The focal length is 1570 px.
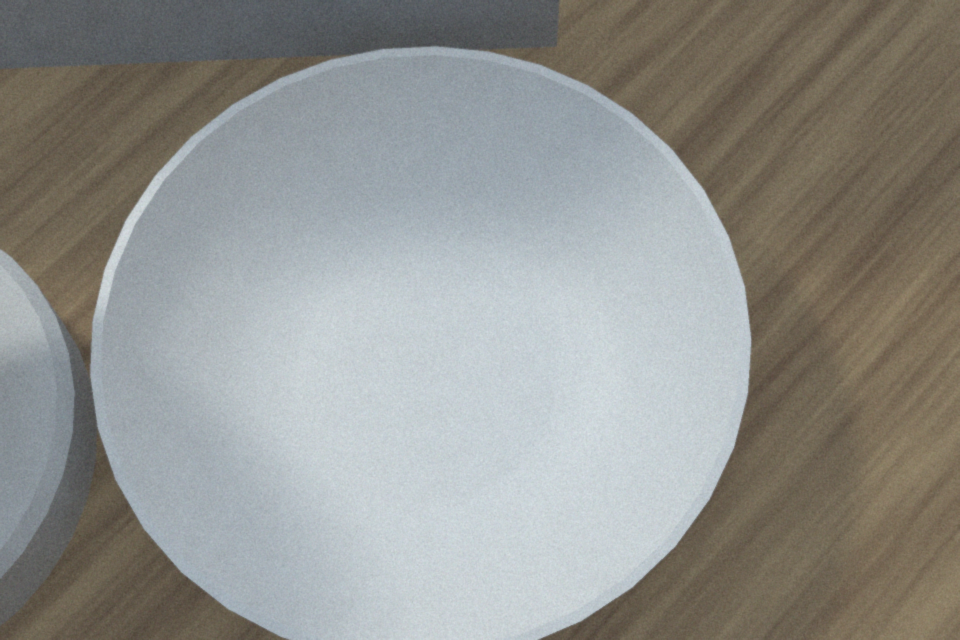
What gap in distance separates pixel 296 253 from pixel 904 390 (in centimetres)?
19.1

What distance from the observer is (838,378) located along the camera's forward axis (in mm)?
478

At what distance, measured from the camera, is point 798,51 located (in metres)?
0.52

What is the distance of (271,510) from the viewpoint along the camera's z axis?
45.5 centimetres

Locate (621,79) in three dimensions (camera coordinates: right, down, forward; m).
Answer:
(0.047, -0.080, 0.519)

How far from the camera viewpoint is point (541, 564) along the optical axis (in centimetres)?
44.2

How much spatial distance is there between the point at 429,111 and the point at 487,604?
0.15 meters

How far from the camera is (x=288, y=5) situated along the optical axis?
49.6 cm

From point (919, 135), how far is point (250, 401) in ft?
0.76

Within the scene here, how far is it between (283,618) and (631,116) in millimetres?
178

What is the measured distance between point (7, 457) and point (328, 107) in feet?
0.46

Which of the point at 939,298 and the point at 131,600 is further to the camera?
the point at 939,298

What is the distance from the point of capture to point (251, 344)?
1.572ft

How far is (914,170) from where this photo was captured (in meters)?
0.51

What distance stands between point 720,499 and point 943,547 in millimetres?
66

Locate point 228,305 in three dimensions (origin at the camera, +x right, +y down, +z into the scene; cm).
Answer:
(-7.7, -0.4, 47.8)

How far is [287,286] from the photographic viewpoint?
0.49m

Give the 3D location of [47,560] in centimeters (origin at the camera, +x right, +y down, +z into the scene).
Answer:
(-12.4, 6.9, 44.9)

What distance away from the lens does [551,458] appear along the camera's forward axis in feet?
1.53
